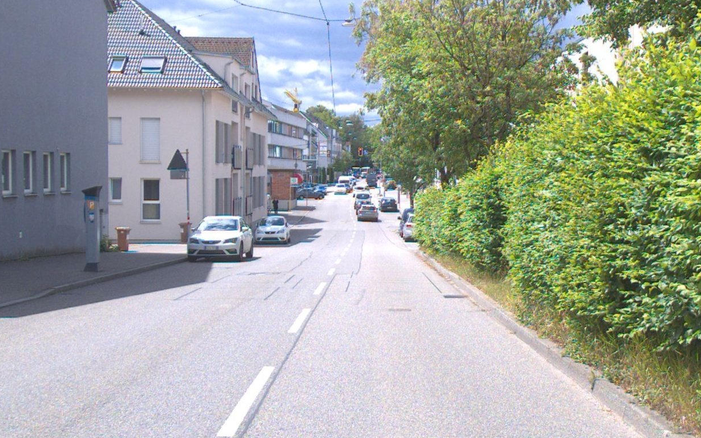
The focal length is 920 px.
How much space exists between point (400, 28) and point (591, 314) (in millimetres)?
21062

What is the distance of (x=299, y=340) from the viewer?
1162 cm

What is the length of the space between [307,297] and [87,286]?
544 centimetres

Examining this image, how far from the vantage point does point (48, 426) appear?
22.4 ft

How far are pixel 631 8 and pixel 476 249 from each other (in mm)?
6881

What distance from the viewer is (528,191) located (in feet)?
38.9

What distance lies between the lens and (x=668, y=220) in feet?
21.5

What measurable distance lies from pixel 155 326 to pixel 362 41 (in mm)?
21323

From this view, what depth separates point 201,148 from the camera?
47308mm

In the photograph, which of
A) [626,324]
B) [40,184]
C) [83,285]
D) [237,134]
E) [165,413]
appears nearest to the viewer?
[165,413]

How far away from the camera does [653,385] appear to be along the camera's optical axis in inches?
275

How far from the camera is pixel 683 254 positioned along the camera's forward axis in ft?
20.6

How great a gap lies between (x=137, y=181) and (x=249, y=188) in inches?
618

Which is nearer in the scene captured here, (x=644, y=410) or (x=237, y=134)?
(x=644, y=410)

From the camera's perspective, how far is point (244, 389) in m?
8.38

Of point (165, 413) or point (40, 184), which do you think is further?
point (40, 184)

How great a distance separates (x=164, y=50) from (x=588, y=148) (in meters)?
43.0

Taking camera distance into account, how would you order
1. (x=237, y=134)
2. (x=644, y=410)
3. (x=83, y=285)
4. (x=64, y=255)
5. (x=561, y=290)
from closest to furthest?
(x=644, y=410) → (x=561, y=290) → (x=83, y=285) → (x=64, y=255) → (x=237, y=134)

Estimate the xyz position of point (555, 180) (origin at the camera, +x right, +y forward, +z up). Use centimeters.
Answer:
(224, 996, 40)

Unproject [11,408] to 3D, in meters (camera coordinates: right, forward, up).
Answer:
(-2.72, 7.58, -1.45)

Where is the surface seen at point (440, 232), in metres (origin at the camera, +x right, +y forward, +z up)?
(2.83, 28.78, -0.40)

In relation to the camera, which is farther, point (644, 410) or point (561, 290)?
point (561, 290)

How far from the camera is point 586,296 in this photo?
336 inches
